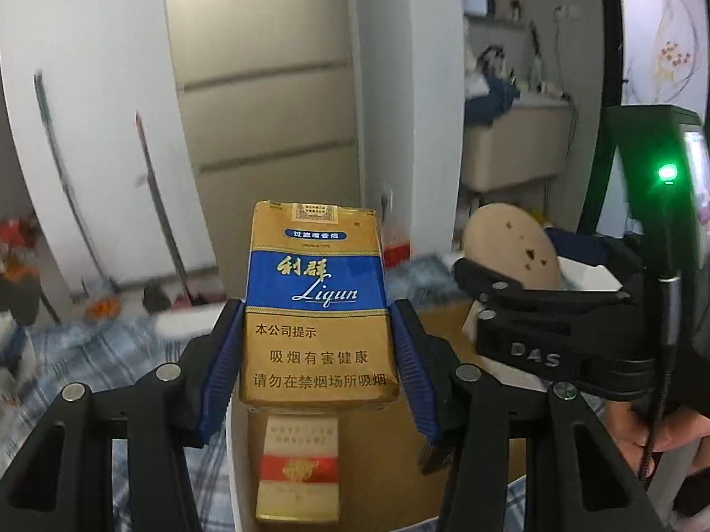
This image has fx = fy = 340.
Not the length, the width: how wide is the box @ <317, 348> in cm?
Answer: Approx. 5.0 centimetres
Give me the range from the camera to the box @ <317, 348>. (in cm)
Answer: Approx. 10.5 centimetres
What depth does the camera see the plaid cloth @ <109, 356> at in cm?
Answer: Approx. 30.1 centimetres
